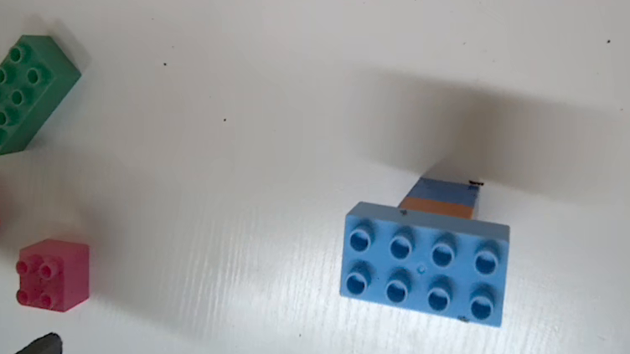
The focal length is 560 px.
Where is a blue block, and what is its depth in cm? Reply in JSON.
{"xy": [422, 261], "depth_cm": 21.5}
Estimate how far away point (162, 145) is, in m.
0.32
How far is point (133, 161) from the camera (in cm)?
32.5
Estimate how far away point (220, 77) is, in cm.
31.0
